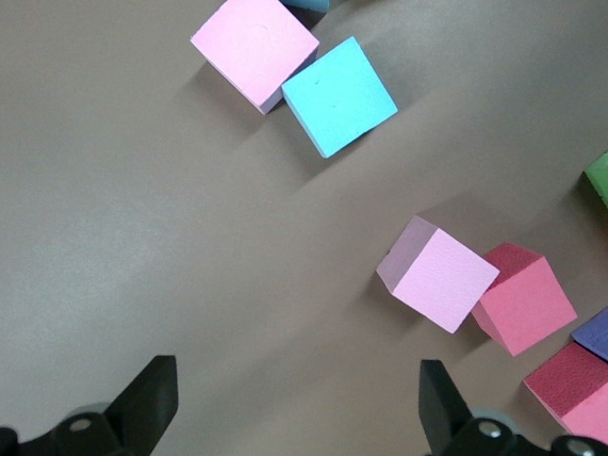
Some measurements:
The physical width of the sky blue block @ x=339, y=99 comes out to 6.1 centimetres.
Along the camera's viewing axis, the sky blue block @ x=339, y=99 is 28.2 centimetres out.
